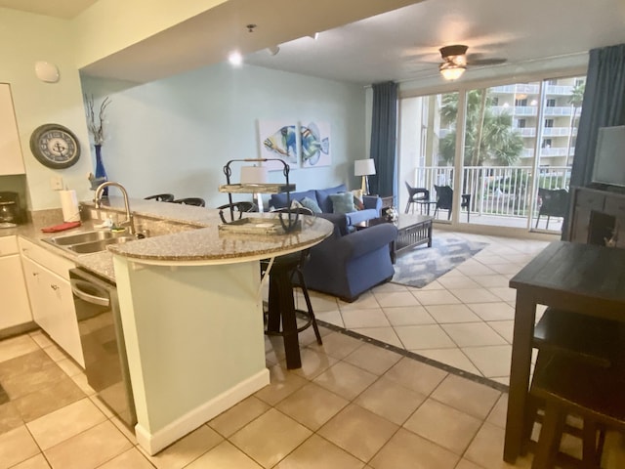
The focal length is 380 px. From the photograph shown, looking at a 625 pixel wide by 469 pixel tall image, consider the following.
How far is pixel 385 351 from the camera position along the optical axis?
2.64m

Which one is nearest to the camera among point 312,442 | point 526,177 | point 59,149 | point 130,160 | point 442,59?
point 312,442

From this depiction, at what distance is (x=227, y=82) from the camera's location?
484cm

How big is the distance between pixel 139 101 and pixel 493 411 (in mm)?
4134

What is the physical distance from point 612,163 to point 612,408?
12.4ft

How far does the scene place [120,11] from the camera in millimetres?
2541

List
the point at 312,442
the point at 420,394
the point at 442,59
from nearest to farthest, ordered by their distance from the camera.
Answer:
the point at 312,442, the point at 420,394, the point at 442,59

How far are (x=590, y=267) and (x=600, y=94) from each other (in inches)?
164

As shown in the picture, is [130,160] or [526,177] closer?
[130,160]

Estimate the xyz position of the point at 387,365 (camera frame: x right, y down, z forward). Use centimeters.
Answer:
(49, 85, 247)

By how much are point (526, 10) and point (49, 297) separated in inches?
175

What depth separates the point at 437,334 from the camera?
287cm

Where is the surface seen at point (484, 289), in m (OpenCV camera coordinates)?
(1.70, 0.55, 3.76)

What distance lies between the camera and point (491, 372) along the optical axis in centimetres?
238

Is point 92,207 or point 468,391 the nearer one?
point 468,391

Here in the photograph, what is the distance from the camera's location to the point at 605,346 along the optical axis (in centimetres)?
149

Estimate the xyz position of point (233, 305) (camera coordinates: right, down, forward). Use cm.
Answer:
(-43, 38, 205)

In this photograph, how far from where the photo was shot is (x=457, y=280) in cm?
401

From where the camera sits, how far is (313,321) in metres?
2.66

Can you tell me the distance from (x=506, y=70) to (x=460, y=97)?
0.73 metres

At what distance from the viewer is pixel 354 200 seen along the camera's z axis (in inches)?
227

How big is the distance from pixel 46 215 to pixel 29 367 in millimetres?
1251

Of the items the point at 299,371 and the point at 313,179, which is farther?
the point at 313,179
